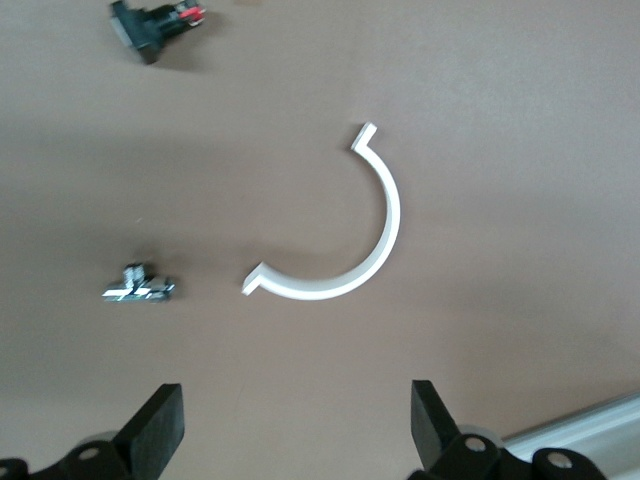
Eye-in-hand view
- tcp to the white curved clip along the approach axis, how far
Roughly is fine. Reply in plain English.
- For the fingertips to be even with the white curved clip, the arm must advance 215 millimetres.
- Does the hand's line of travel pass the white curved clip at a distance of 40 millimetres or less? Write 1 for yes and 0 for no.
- 1
